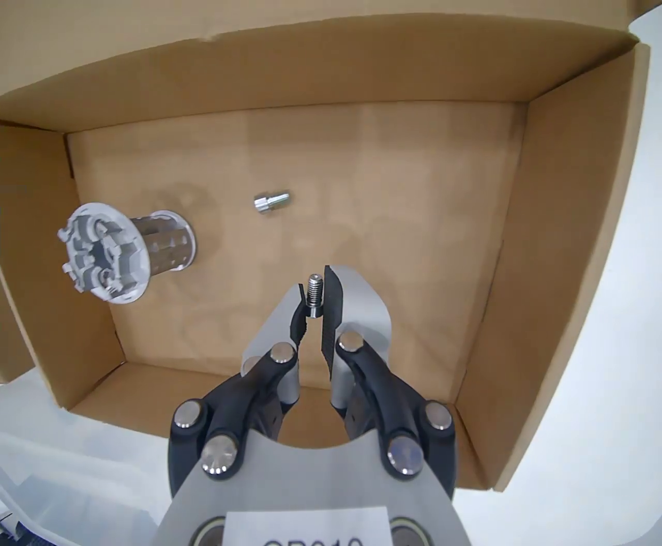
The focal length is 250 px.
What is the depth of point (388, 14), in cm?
7.3
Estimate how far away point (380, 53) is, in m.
0.092
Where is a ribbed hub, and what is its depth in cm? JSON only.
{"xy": [125, 253], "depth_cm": 13.5}
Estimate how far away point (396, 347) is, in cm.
18.8
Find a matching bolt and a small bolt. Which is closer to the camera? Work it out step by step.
Matching bolt: pixel (270, 201), depth ≈ 16.3 cm
Small bolt: pixel (313, 299), depth ≈ 11.4 cm
Compare the depths: 11.4 < 16.3
Closer: small bolt
